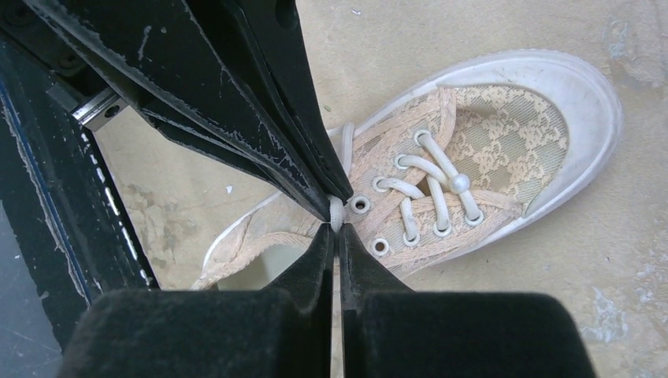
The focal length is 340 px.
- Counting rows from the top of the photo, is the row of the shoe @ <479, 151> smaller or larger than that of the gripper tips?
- The row number is smaller for the shoe @ <479, 151>.
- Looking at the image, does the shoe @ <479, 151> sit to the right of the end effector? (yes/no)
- Yes.
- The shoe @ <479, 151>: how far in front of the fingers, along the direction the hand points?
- About 47 mm, forward only.
